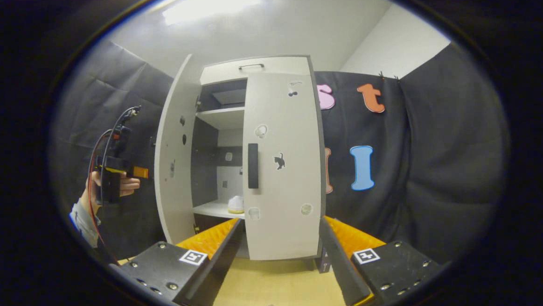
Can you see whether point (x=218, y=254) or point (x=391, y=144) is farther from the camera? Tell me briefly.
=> Point (x=391, y=144) is the farther one.
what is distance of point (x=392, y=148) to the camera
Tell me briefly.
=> Its depth is about 760 mm.
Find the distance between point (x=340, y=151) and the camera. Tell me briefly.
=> Somewhere near 841 mm.
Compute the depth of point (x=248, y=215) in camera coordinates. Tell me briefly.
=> 373 mm or so.
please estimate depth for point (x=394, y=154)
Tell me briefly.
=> I'd estimate 749 mm.
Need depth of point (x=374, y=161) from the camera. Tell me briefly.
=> The depth is 783 mm.
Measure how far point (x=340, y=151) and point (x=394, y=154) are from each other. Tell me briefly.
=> Best guess: 414 mm.
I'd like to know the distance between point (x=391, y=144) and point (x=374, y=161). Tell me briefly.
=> Just about 199 mm.
